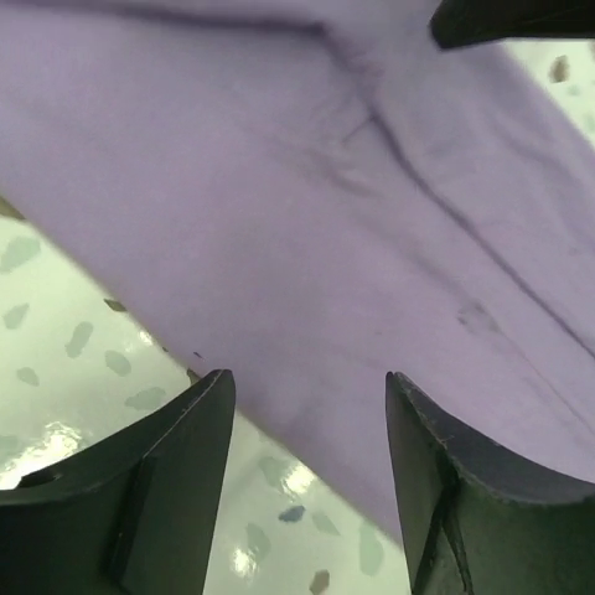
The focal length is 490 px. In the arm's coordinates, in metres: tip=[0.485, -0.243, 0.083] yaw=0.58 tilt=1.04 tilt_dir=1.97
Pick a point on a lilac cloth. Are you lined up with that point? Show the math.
Lilac cloth: pixel (329, 203)
Spot straight below the gripper: (272, 382)
Offset right in the image: about 0.025 m
Offset up in the image: about 0.082 m
Image right, in the arm's axes = (cos(yaw), sin(yaw)) = (cos(0.58), sin(0.58)) = (0.836, 0.548)
Image up, in the arm's axes = (-sin(yaw), cos(yaw)) = (-0.548, 0.836)
Move = offset right * image right + offset up * image up = 0.025 * (0.836, 0.548) + 0.082 * (-0.548, 0.836) = (-0.024, 0.082) m
Target = tip + move = (0.485, -0.243) + (-0.024, 0.082) = (0.461, -0.161) m
Distance to move = sqrt((-0.024)^2 + 0.082^2) = 0.085 m
Lined up (within 0.02 m)? 0.085 >= 0.02, so no
